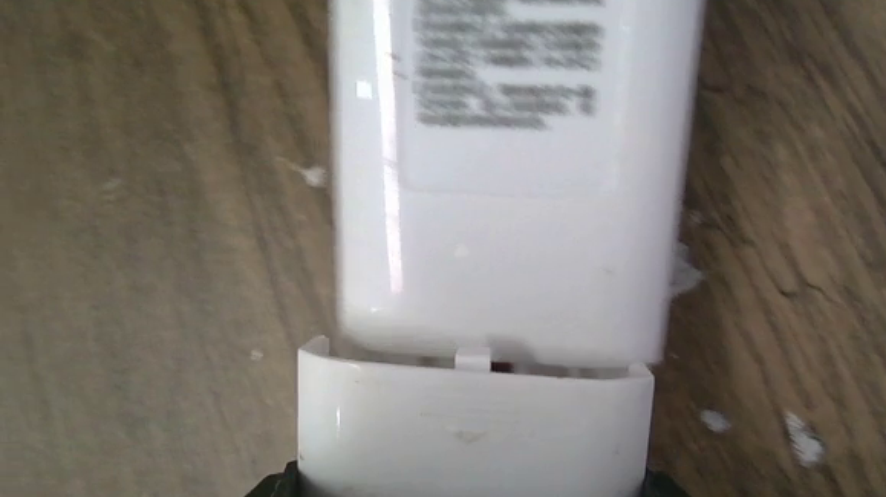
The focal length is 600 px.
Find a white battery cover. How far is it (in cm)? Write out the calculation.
Location: (475, 471)
Edges: (299, 453), (640, 488)
Apparent size = sqrt((640 - 299)**2 + (488 - 453)**2) = 343 px
Actual size ~ 5.2 cm
Distance from the camera = focal length * actual size / apparent size = 600 * 5.2 / 343 = 9.1 cm
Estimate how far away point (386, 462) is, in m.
0.089
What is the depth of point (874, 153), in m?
0.118
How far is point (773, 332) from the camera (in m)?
0.117
